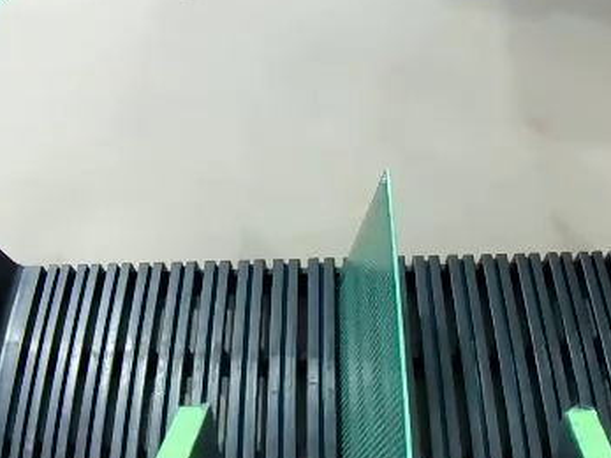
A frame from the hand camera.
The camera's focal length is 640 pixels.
Q: How far off is the surface at (x=30, y=53) from whoever took this picture?
A: 438 millimetres
Q: Need depth of the rack at (x=132, y=391) from the camera.
A: 251 millimetres
Q: How far into the scene is the surface at (x=398, y=62), counting from the camera?
A: 394 millimetres
